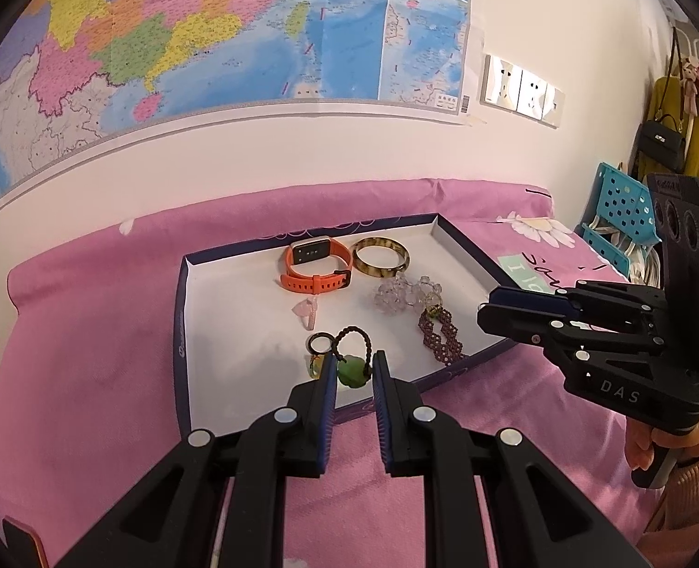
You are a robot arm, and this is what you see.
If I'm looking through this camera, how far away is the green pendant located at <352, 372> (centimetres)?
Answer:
12.2 centimetres
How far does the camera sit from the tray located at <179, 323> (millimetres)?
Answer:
190 millimetres
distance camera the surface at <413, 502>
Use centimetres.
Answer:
13.2 centimetres
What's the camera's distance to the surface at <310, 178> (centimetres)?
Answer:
34.9 centimetres
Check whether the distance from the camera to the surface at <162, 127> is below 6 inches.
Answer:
No
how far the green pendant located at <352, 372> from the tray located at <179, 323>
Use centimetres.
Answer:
14.9 centimetres
